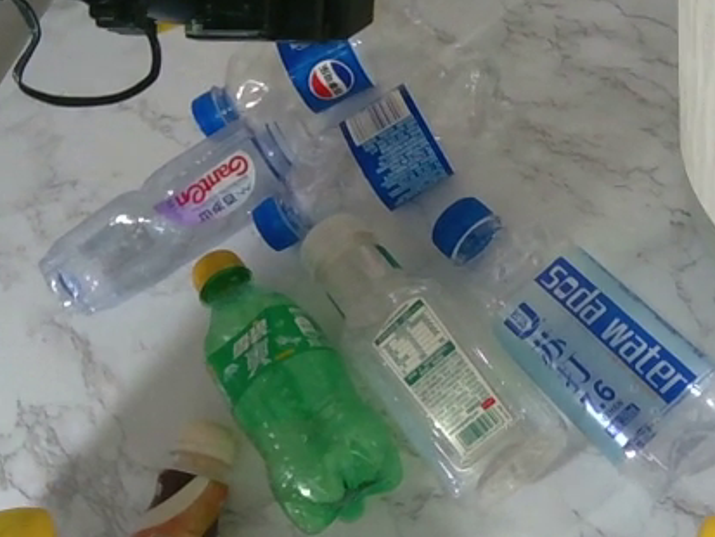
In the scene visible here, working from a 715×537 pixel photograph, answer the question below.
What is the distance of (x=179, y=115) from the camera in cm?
49.7

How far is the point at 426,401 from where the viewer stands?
0.291 m

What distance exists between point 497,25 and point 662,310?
210mm

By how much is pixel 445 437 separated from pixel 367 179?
141 millimetres

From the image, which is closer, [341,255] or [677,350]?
[677,350]

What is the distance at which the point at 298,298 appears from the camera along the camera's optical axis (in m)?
0.402

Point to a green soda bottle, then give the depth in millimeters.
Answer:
[286,420], 313 millimeters

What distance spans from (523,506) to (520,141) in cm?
20.1

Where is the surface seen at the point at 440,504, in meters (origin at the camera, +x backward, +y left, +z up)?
(-0.329, -0.041, -0.116)

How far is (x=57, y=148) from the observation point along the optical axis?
1.738 ft

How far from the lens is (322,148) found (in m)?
0.376

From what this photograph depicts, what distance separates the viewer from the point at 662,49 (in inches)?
15.07

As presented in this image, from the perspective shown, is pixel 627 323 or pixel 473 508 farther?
pixel 473 508

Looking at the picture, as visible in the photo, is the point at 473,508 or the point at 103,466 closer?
the point at 473,508

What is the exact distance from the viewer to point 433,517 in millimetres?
328

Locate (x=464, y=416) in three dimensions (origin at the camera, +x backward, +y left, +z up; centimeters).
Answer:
(-28.1, -4.5, -6.2)

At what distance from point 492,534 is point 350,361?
0.108 metres

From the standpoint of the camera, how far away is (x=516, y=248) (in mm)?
313
